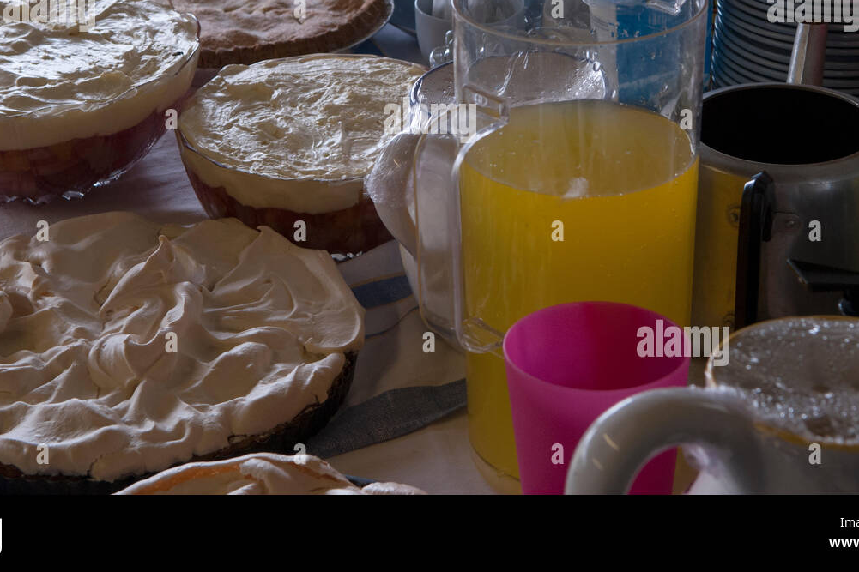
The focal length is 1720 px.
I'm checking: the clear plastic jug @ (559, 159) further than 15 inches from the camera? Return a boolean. true
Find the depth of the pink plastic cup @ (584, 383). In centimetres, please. 81.7
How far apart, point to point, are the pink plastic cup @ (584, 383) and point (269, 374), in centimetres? 17.9
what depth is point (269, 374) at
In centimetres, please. 90.1
